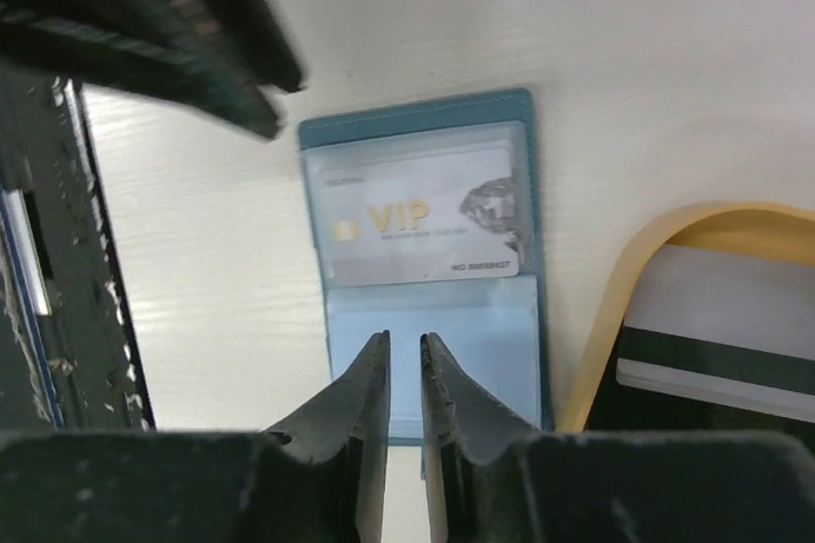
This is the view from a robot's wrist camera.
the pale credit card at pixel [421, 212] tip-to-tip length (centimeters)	9
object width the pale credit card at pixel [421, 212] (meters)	0.05
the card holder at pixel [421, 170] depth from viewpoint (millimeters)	210
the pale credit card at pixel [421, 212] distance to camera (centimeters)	22
